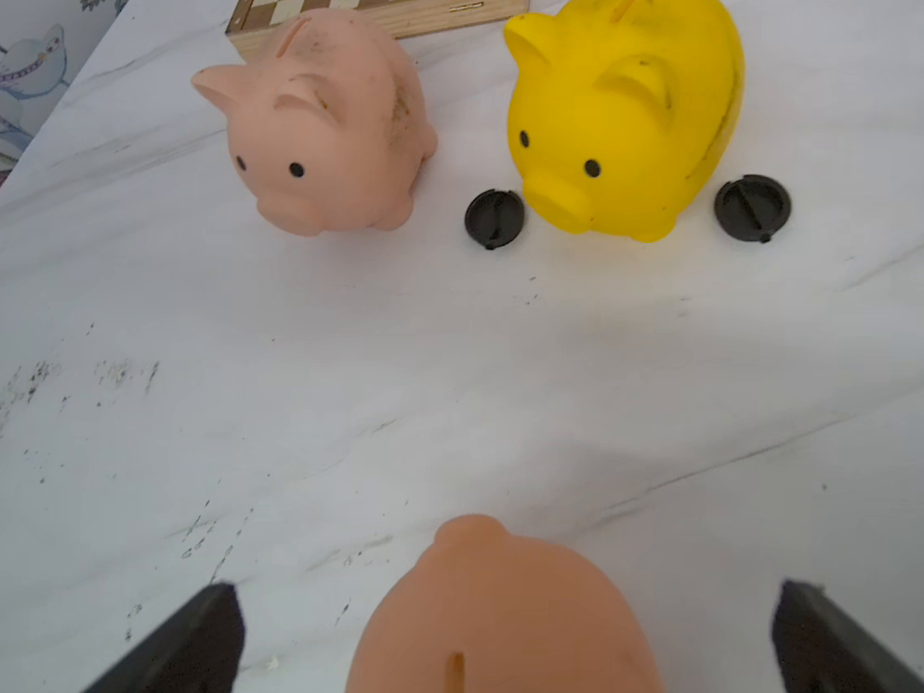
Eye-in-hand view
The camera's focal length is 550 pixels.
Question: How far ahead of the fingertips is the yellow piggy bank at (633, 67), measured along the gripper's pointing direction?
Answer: 6.3 inches from the fingertips.

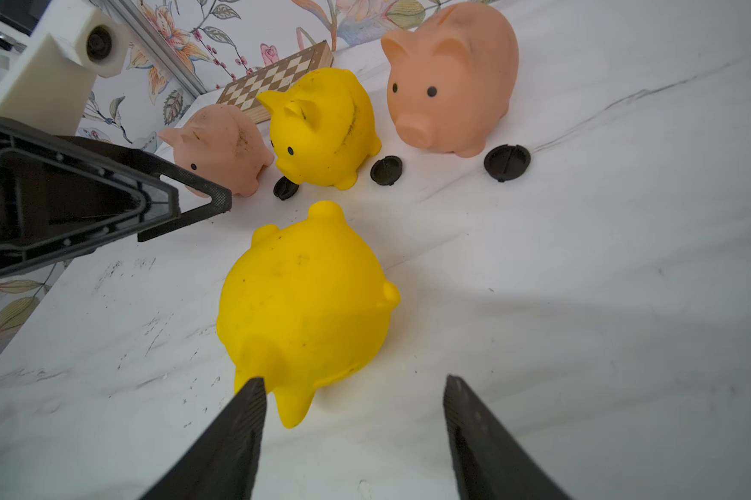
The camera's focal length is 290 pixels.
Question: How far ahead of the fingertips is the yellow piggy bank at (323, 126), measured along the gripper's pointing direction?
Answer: 8.3 inches from the fingertips.

